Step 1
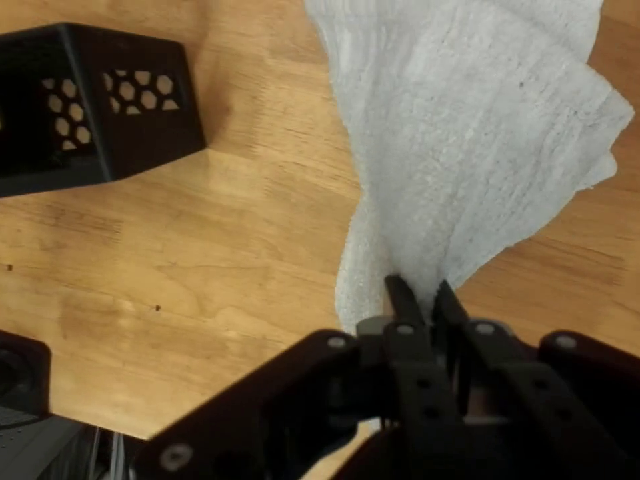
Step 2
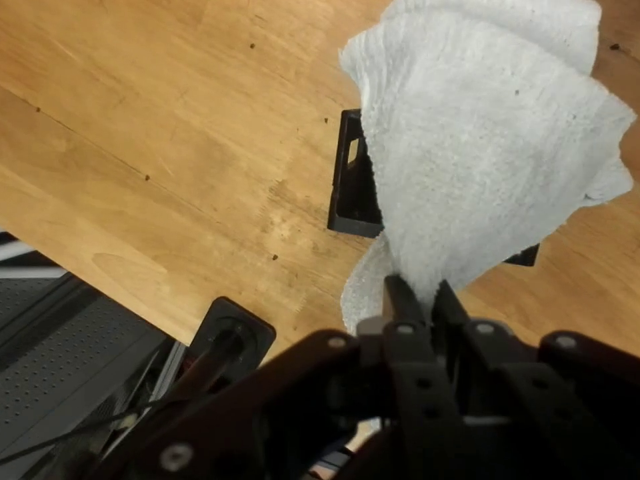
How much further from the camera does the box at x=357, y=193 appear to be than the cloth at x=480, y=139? 17.6 cm behind.
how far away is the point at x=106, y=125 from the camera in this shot 49.2 cm or so.
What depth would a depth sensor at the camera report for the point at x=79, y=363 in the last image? 117.9 cm or so.
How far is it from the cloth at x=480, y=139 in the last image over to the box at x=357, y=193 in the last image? I'd say 17.8 cm.
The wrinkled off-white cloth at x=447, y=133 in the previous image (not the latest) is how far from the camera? The wrinkled off-white cloth at x=447, y=133 in the previous image (not the latest) sits about 15.6 cm away.
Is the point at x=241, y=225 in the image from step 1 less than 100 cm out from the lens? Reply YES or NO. YES.
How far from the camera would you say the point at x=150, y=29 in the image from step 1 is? Estimated at 36.2 cm.
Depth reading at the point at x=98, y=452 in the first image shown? It's roughly 150.5 cm from the lens.
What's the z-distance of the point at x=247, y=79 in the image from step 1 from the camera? Depth: 36.5 cm.
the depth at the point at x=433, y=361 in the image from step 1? Roughly 10.8 cm.
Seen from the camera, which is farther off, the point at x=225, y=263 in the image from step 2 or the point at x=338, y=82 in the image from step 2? The more distant is the point at x=225, y=263 in the image from step 2.
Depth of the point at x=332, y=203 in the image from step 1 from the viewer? About 38.8 cm.
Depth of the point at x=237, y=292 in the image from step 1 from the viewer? Close to 42.6 cm.
